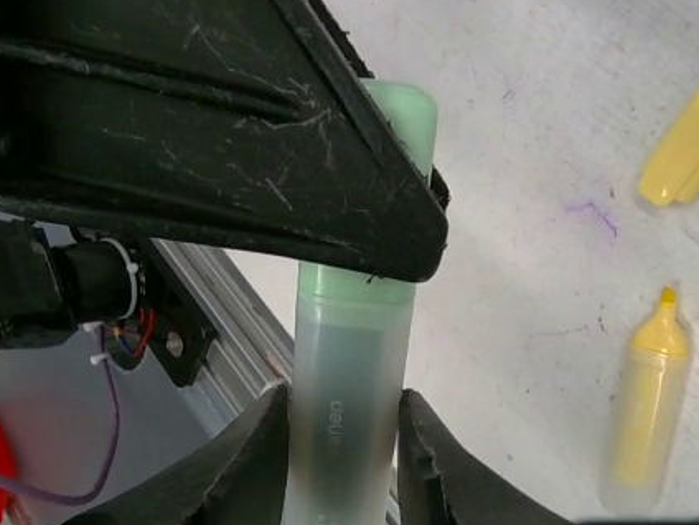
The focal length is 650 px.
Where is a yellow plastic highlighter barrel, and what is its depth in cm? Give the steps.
Position in the image: (658, 350)
Edge pixels: (618, 395), (679, 408)
Span in the image = √((679 − 618)² + (408 − 395)²) = 62 px
Actual span ≈ 2.6 cm
Distance = focal length × actual span ÷ span in the image = 650 × 2.6 ÷ 62 = 27.3 cm
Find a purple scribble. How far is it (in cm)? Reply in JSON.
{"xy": [581, 205], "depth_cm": 28.3}
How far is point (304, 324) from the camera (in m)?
0.132
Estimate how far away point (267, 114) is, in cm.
10.4
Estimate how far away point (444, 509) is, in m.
0.081
